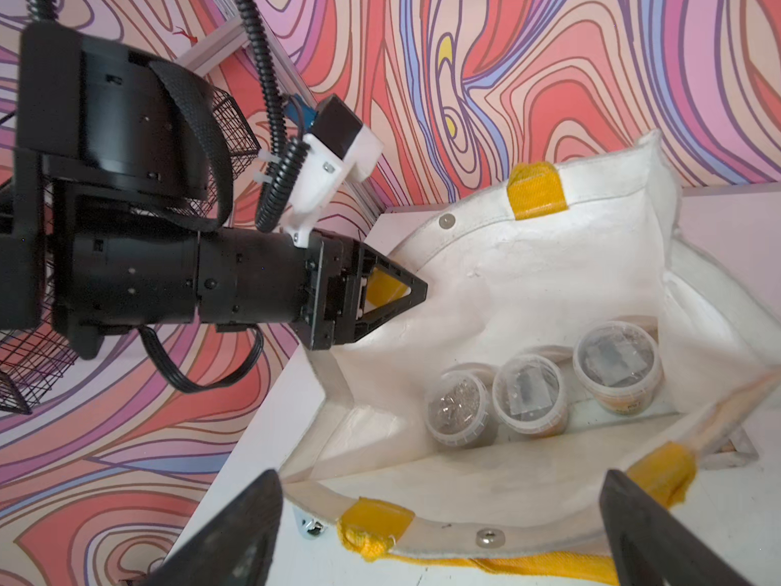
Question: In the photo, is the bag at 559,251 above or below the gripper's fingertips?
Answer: above

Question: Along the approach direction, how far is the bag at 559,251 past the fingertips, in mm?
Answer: 195

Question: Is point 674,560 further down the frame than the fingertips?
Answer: yes

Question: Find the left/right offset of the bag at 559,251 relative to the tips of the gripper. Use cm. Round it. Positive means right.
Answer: +9

